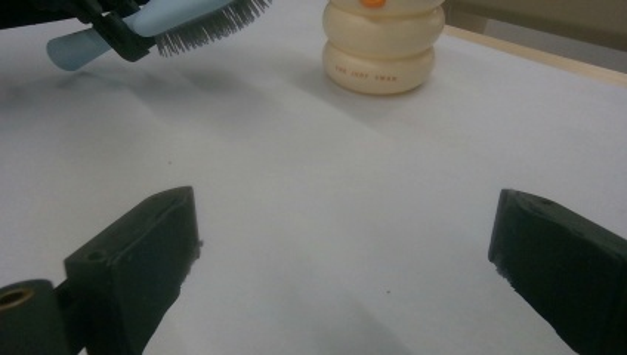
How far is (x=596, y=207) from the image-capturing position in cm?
19.0

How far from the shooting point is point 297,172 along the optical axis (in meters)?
0.214

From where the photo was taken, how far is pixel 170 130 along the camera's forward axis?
248mm

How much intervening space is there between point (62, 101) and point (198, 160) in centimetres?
16.1

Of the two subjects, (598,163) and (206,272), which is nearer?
(206,272)

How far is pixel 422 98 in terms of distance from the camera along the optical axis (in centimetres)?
28.2

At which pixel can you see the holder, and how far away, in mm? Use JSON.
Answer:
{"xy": [380, 49], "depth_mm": 253}

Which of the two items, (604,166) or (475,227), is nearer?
(475,227)

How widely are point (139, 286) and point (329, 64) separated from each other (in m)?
0.262

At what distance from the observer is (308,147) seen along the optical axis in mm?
233

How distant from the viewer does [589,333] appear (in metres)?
0.066

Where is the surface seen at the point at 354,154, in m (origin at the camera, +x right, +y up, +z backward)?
(0.029, 0.016, -0.227)

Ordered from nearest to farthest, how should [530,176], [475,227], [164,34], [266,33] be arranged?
1. [475,227]
2. [530,176]
3. [164,34]
4. [266,33]

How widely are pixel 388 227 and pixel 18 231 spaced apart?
207mm

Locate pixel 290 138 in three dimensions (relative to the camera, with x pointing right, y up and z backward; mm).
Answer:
(-17, 29, -241)

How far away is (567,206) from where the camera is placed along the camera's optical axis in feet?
0.629

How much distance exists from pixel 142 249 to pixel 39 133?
258mm

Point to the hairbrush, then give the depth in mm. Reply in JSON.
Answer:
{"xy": [169, 19], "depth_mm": 245}

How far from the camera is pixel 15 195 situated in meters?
0.199
